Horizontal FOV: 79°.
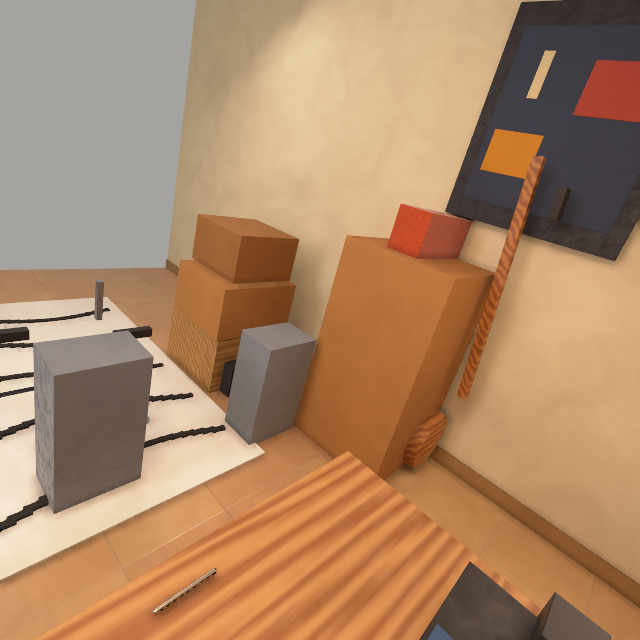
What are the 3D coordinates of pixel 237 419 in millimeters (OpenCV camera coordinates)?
(-466, 562, 2181)

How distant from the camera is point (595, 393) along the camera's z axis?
1.859 meters

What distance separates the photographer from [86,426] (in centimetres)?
145.1

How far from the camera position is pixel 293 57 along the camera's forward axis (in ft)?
9.390

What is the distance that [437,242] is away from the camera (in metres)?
1.940

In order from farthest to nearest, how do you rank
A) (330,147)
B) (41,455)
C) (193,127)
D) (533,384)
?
(193,127) > (330,147) > (533,384) > (41,455)

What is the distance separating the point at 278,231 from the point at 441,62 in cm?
136.6

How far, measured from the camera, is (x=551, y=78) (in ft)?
5.887

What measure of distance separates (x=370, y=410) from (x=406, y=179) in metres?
1.413

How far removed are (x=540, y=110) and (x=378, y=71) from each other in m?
1.059

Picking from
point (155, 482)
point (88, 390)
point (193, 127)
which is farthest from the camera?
point (193, 127)

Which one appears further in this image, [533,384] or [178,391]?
[178,391]

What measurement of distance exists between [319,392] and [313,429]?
0.247m

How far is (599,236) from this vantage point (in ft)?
5.733

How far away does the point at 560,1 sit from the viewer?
1.743 meters

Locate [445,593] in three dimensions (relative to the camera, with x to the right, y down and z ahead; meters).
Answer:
(0.279, 0.609, 0.859)

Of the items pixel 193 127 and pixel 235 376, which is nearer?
pixel 235 376

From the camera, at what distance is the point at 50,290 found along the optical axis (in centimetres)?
324.5

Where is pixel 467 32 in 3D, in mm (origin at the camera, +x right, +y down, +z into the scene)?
(785, -1529, 2053)

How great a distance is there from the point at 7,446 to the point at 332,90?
278.2 cm

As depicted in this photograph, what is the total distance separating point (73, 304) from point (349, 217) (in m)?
2.291

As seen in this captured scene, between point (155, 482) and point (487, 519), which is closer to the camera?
point (155, 482)

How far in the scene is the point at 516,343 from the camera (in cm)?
206.8
